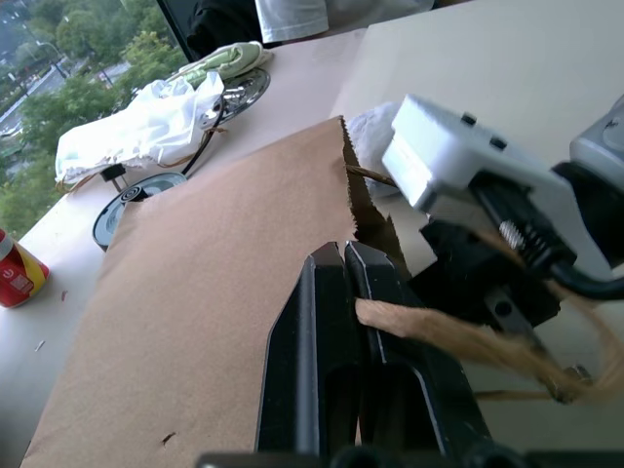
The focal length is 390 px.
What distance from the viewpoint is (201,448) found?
109 millimetres

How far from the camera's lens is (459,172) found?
113 millimetres

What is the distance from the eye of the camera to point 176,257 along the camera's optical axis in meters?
0.18

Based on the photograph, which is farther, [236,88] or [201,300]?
[236,88]

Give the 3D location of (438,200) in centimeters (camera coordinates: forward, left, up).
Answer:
(12.3, -4.1, 1.2)

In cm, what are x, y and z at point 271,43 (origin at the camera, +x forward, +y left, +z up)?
(83.5, 8.6, 42.4)

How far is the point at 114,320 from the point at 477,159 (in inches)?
6.39

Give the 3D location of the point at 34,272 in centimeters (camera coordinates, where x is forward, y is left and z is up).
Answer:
(41.4, 30.0, -3.8)

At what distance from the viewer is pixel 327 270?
2.97 inches

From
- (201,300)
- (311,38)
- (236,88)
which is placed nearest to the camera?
(201,300)

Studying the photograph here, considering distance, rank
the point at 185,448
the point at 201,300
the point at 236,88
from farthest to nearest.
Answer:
the point at 236,88 → the point at 201,300 → the point at 185,448

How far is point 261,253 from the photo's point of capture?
15.0cm

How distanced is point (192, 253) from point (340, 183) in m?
0.08

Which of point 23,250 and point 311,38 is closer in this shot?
point 23,250

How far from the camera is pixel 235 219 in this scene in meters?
0.17

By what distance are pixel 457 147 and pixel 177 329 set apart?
0.12 meters

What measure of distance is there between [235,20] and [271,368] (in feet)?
2.90

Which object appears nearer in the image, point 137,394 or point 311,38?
point 137,394

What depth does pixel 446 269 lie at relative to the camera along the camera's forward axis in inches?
6.17

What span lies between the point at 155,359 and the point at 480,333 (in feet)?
0.40

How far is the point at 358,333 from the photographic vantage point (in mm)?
64

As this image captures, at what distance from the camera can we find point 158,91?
0.56 meters

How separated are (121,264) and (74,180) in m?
0.43
